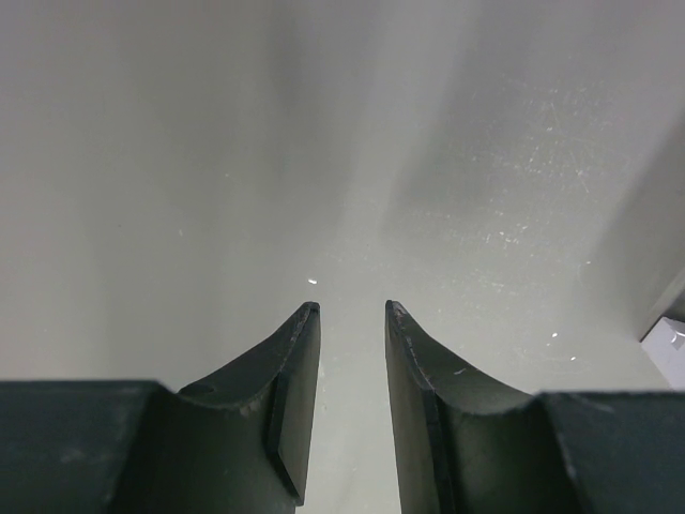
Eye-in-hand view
[request] From where this photo was taken, how far away is the spot at pixel (x=611, y=53)? (in inches)
[reply] 5.9
[request] Please tell me whether the spot at pixel (x=432, y=343) or the spot at pixel (x=96, y=34) is farther from the camera.
[reply] spot at pixel (x=96, y=34)
[request] Along the viewing direction, how far away is the spot at pixel (x=302, y=45)? (in inches)
[reply] 6.2
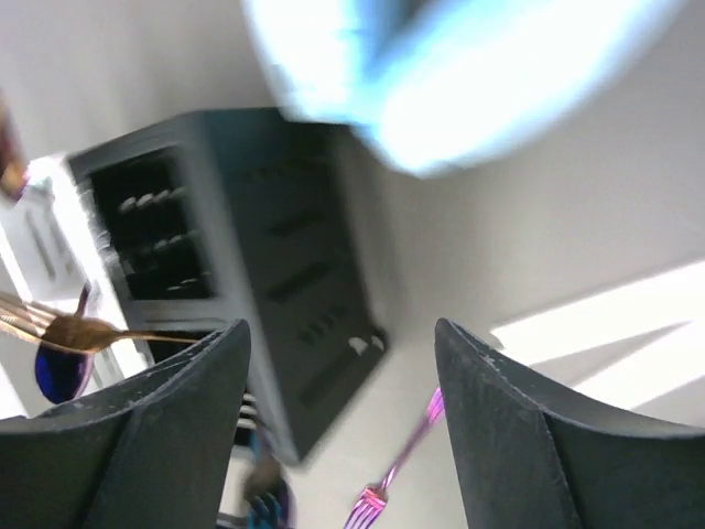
[request] From where this photo was taken, how far away is the spot at pixel (x=218, y=260)? (in inches)
[reply] 8.1
[request] Please tell me whether the spot at pixel (x=598, y=109) or the spot at pixel (x=454, y=90) is farther from the camera.
[reply] spot at pixel (x=598, y=109)
[request] Along the viewing direction, how far away is the spot at pixel (x=183, y=20)? (in inches)
[reply] 12.7
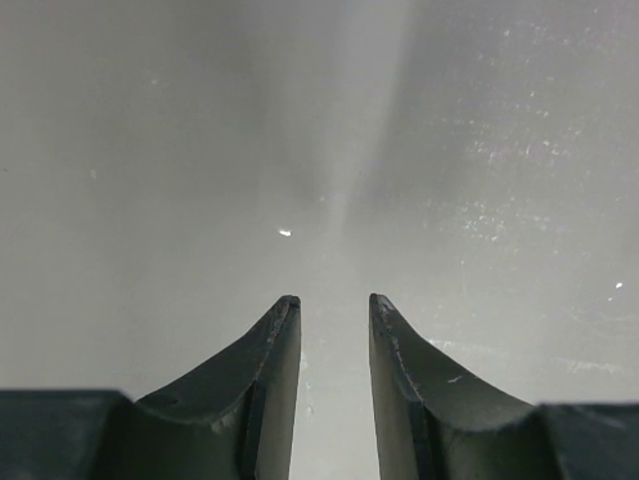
[request] From where this photo was taken, how far away is the spot at pixel (x=622, y=111)? (in inches)
[reply] 6.2
[request] Along the viewing direction, how far away is the spot at pixel (x=30, y=102)? (in inches)
[reply] 6.3
